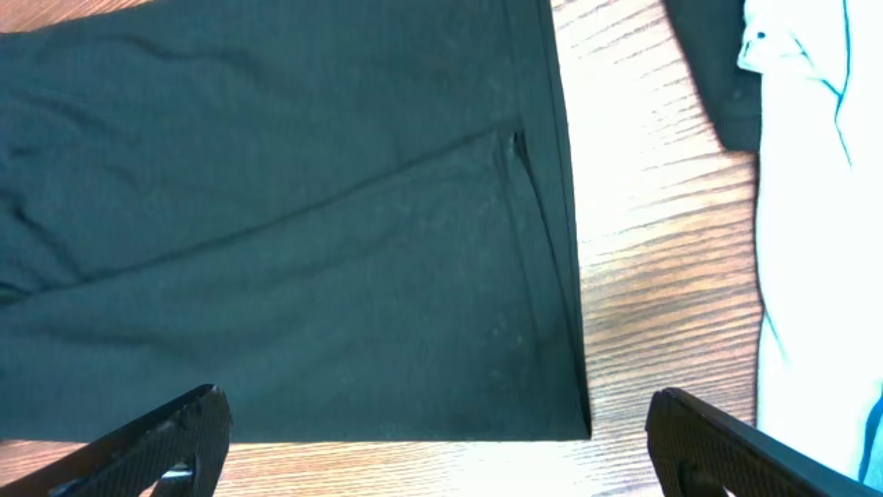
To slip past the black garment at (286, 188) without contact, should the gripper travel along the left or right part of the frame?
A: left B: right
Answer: B
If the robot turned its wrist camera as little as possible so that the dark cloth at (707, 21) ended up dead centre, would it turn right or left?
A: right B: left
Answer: A
